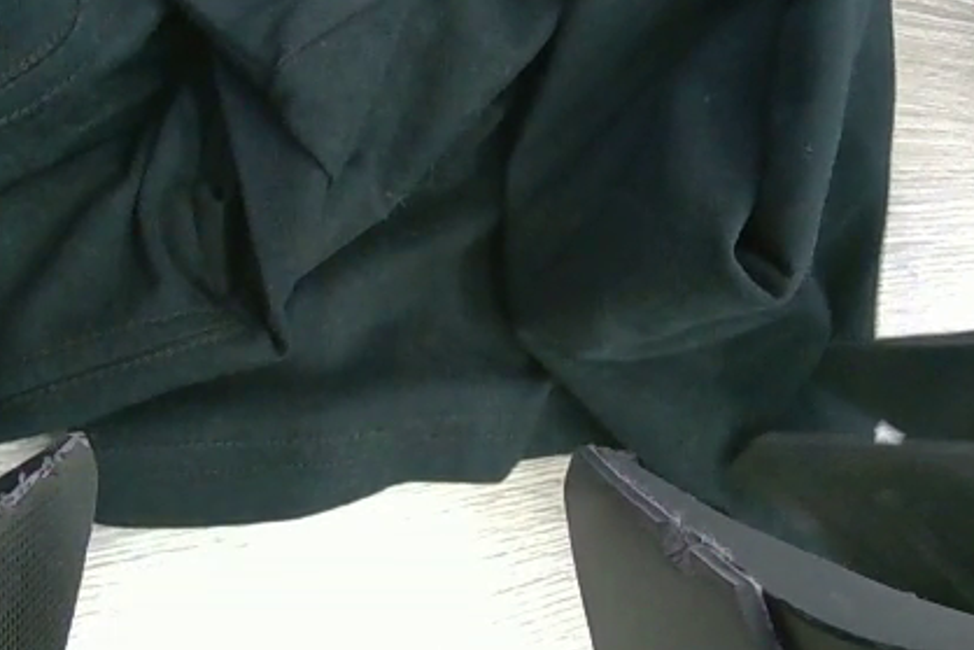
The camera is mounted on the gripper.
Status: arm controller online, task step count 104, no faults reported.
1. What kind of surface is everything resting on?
It is a pale surface with a light wood-grain look.
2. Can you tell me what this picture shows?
A rumpled, dark piece of clothing with stitched hems lies on a pale surface, with worn grey gripper fingers reaching in from the bottom.
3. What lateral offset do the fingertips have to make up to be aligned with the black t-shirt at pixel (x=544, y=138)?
5.4 cm right
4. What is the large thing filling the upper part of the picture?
A crumpled dark garment
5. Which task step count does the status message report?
The reported task step count is 104.
